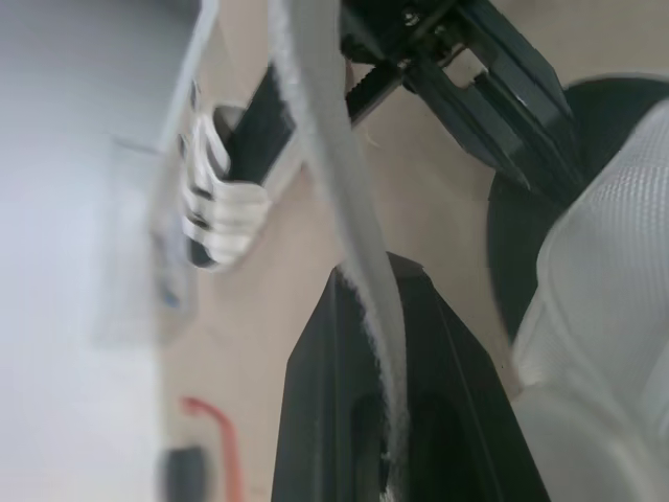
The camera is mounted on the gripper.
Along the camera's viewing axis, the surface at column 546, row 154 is 127 millimeters out.
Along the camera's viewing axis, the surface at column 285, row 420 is 59 millimeters out.
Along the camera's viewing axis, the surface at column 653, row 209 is 99 millimeters out.
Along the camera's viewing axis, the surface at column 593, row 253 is 107 millimeters out.
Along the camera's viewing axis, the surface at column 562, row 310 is 112 millimeters out.
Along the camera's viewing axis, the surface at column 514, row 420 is 57 millimeters out.
